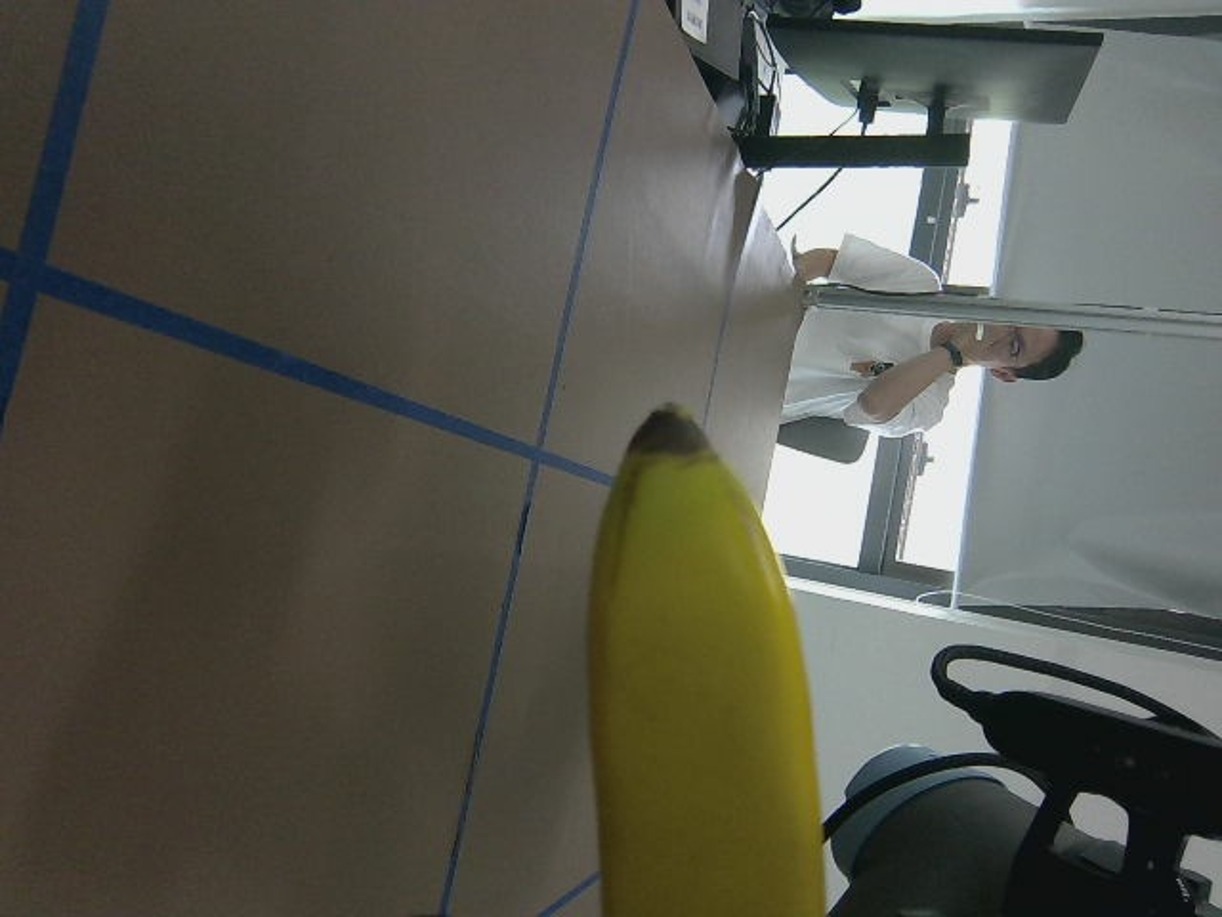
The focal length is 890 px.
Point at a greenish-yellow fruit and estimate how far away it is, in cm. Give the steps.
Position in the image: (707, 784)
Edges: (590, 670), (800, 658)
Apparent span = sqrt((800 - 590)^2 + (670 - 658)^2) = 210 px
True span ≈ 3.3 cm
Depth = focal length * true span / apparent span = 890 * 3.3 / 210 = 14.0 cm
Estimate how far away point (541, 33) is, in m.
0.572
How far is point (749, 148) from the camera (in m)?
1.200
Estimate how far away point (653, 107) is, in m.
0.752
